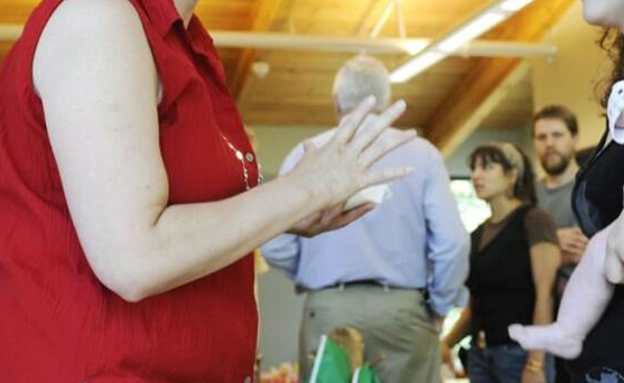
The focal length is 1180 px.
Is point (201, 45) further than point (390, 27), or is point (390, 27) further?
point (390, 27)

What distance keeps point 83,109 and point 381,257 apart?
8.90ft

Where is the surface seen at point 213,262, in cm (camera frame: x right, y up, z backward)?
(-10, -8, -126)

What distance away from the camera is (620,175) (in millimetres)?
1460

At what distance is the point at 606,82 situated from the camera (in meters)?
1.71

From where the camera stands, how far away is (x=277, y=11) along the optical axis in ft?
38.0

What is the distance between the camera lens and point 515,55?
12105mm

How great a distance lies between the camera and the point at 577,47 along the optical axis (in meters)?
11.7

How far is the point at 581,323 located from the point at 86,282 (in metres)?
0.58

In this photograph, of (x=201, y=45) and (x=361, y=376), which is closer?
(x=201, y=45)

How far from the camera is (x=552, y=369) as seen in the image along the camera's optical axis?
4.75 m

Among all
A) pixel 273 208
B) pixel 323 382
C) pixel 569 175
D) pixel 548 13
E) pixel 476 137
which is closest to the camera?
pixel 273 208

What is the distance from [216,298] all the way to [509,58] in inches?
486

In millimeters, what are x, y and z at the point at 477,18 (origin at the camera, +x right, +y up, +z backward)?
(1325, 1382, -9387)

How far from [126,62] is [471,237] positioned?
153 inches

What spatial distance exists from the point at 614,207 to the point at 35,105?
71cm

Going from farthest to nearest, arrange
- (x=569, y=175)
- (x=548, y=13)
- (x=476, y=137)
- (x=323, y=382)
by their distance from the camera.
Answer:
(x=476, y=137) > (x=548, y=13) > (x=569, y=175) > (x=323, y=382)

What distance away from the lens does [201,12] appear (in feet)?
40.5

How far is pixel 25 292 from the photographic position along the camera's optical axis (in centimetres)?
129

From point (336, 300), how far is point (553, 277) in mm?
1168

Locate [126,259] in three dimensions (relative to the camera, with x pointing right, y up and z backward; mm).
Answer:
(-189, -69, -1216)

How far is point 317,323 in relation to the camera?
12.8 ft

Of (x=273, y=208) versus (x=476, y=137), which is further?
(x=476, y=137)
